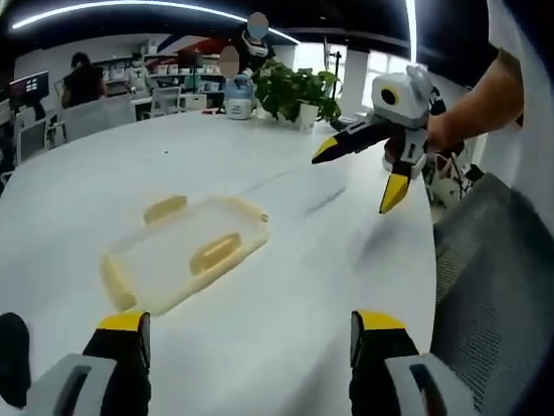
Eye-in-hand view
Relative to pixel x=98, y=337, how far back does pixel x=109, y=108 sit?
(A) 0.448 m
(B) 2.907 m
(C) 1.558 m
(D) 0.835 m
D
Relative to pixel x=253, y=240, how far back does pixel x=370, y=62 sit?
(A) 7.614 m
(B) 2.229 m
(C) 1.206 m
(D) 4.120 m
D
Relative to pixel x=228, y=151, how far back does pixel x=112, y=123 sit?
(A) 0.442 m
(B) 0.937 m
A
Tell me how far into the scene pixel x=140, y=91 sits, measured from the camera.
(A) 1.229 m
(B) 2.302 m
B
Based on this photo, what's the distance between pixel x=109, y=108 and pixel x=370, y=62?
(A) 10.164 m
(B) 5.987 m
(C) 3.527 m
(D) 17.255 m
B
